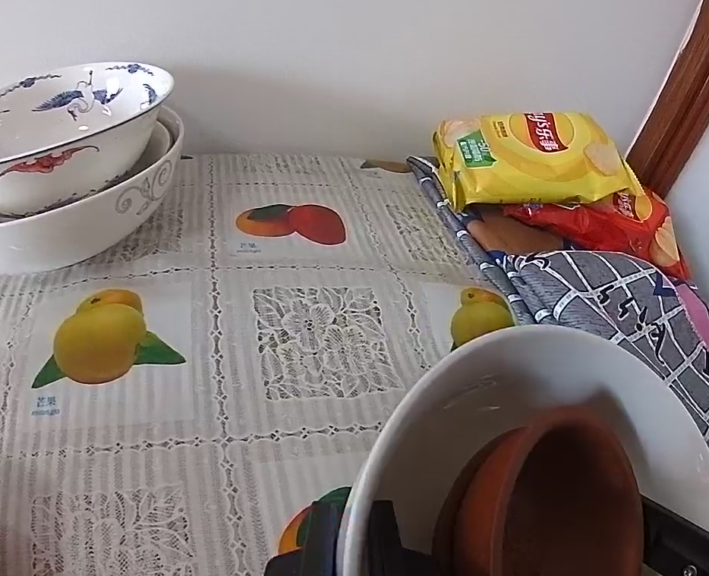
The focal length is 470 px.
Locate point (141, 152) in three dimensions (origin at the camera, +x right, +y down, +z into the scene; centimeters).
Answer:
(-14.3, -10.0, 29.0)

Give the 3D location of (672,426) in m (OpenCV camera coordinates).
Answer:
(0.100, 0.037, 0.117)

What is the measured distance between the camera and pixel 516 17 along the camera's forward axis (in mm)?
416

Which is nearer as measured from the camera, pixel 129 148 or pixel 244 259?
pixel 129 148

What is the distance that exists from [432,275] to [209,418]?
7.70 inches

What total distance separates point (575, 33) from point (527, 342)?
49.6cm

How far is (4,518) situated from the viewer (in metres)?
0.154

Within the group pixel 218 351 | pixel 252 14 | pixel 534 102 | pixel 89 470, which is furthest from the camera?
pixel 534 102

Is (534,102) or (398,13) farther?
(534,102)

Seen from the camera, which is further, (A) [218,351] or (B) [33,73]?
(B) [33,73]

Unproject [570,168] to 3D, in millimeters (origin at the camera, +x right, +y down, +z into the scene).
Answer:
(186, -114, 374)

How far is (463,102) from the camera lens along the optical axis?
1.559 ft

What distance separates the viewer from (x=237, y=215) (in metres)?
0.352

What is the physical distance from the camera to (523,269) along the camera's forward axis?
316 mm

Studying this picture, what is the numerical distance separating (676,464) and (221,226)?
31.5 cm

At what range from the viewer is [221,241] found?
0.323m

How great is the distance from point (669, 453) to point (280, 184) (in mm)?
355

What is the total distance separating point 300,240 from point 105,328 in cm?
15.4

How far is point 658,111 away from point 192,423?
0.670 m

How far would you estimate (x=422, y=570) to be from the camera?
7.7cm

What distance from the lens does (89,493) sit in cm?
17.7

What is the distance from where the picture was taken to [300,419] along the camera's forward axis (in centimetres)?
23.3

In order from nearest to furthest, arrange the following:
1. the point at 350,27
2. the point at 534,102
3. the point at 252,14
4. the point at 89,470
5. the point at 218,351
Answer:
the point at 89,470 → the point at 218,351 → the point at 252,14 → the point at 350,27 → the point at 534,102
